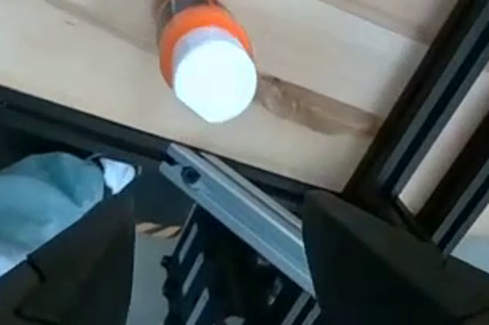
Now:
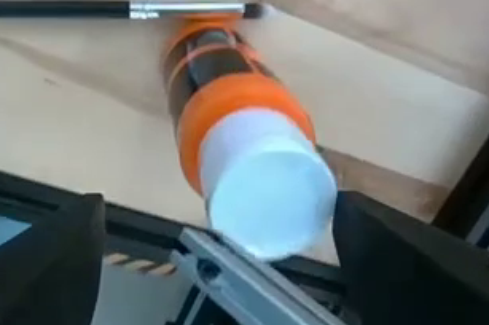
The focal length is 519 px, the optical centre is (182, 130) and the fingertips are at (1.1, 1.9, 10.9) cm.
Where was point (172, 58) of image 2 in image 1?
[160, 3]
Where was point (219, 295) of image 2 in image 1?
[198, 195]
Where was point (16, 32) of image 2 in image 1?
out of view
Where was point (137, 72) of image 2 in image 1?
[133, 16]
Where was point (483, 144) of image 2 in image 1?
[410, 79]
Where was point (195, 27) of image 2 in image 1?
out of view
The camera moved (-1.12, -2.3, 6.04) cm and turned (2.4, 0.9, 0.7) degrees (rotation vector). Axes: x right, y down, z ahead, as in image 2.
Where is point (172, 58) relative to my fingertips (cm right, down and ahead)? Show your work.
Match in image 1: (160, 3)
Lens distortion: small
Without the rotation = (160, 3) rotated by (-2.4, -0.9, -0.7) degrees = (151, 26)
Shift in y = 26 - 58 = -32 px
Pixels from centre = 26 - 130 = -104 px
Depth = (focal length × move down - pixels from centre × move ahead) / shift = (519 × (-2.3) - (-104) × 6.04) / (-32) = (-1193.7 - (-628.16)) / (-32) = -565.54 / (-32) = 17.7 cm
Right of the camera = (x - centre x) × depth / focal length = (172 - 182) × 17.7 / 519 = -0.3 cm
Down from the camera = (y - centre y) × depth / focal length = (58 - 130) × 17.7 / 519 = -2.5 cm
Offset = (right, down, depth) - fingertips = (-0.3, -2.5, 17.7) - (1.1, 1.9, 10.9) = (-1.4, -4.4, 6.8) cm
Would the fingertips close on that exact spot? no
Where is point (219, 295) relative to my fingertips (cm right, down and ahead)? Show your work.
Match in image 1: (198, 195)
Lens distortion: small
Without the rotation = (198, 195) rotated by (-2.4, -0.9, -0.7) degrees = (191, 217)
Shift in y = 217 - 295 = -78 px
Pixels from centre = 217 - 130 = 87 px
Depth = (focal length × move down - pixels from centre × move ahead) / shift = (519 × (-2.3) - 87 × 6.04) / (-78) = (-1193.7 - 525.48) / (-78) = -1719.18 / (-78) = 22.0 cm
Right of the camera = (x - centre x) × depth / focal length = (219 - 182) × 22.0 / 519 = 1.6 cm
Down from the camera = (y - centre y) × depth / focal length = (295 - 130) × 22.0 / 519 = 7.0 cm
Offset = (right, down, depth) - fingertips = (1.6, 7.0, 22.0) - (1.1, 1.9, 10.9) = (0.5, 5.1, 11.1) cm
Would the fingertips close on that exact spot? no
